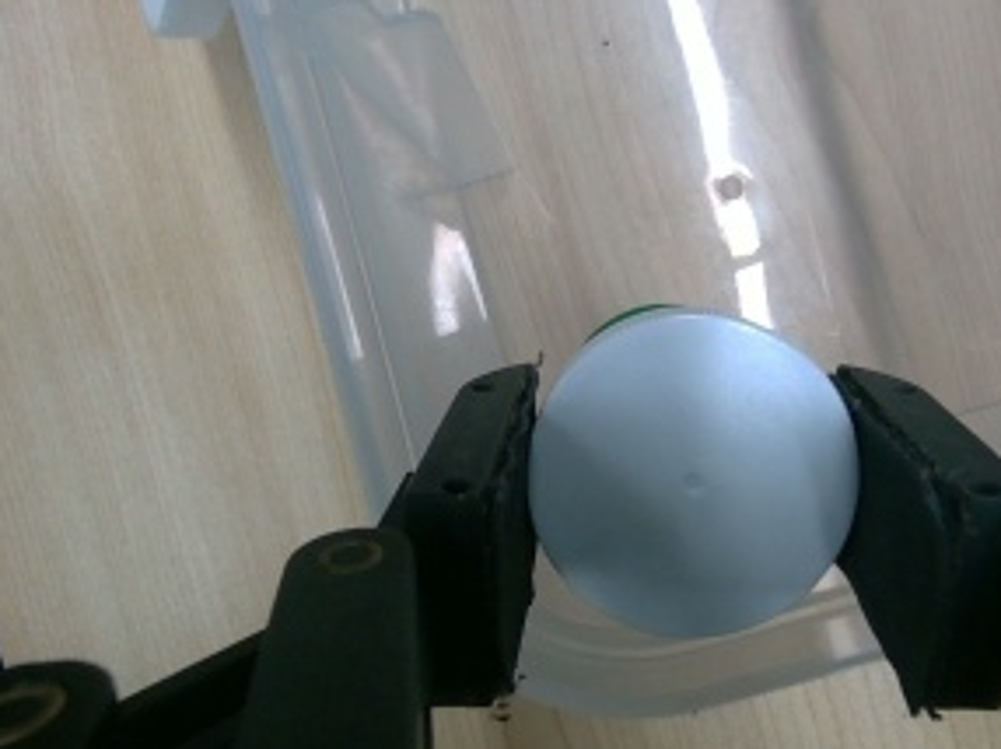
* **width across the white round-capped bottle:** 0.039 meters
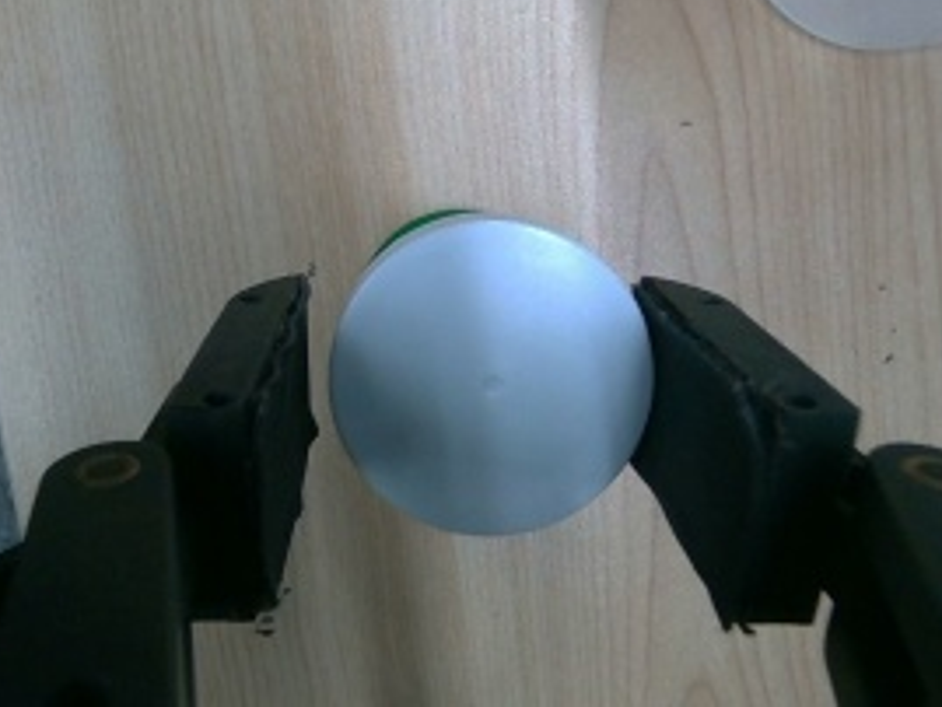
* **width across the small can:** 0.038 meters
